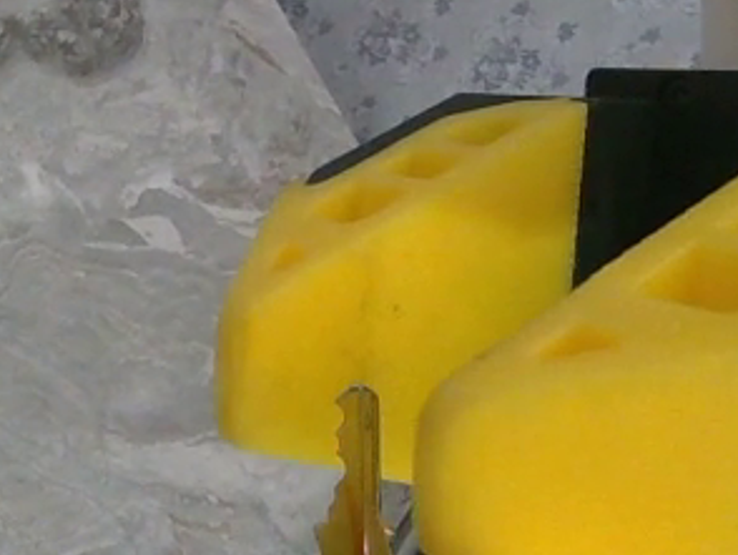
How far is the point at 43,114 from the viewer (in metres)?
0.439

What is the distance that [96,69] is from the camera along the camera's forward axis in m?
0.481

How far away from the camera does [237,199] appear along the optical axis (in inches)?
20.99

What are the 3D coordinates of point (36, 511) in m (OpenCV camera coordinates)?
(-0.124, 0.087, 0.361)

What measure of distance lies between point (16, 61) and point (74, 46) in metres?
0.041

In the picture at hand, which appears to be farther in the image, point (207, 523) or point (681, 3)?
point (681, 3)

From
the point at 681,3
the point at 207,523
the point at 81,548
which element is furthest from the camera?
the point at 681,3

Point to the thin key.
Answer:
(357, 475)

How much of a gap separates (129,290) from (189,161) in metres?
0.096

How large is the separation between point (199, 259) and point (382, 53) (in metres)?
0.268

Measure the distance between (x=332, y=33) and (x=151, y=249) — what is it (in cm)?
29.5

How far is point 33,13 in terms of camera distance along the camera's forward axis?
461 mm

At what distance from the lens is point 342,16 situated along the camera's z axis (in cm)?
69.2

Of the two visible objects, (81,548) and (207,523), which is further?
(207,523)

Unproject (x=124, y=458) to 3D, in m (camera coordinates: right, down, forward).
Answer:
(-0.101, 0.075, 0.404)

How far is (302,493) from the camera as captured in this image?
1.600 feet

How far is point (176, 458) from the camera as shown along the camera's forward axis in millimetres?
428

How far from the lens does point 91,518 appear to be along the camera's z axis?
380 mm
